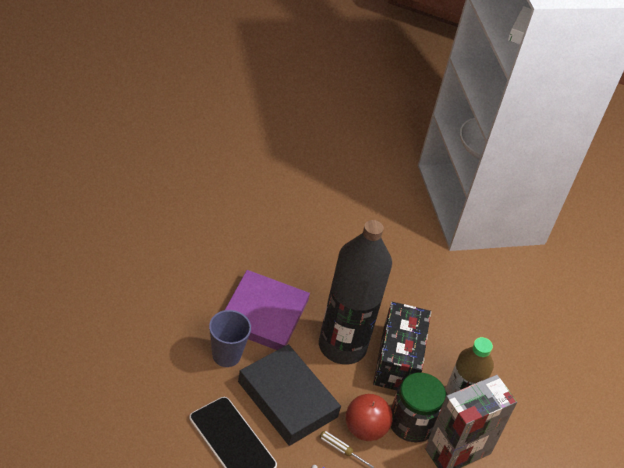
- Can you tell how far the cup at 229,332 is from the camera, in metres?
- 1.82 m.
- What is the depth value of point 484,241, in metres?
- 2.06 m.
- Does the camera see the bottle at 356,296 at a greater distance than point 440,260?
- Nope.
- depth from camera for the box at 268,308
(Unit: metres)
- 1.88 m.
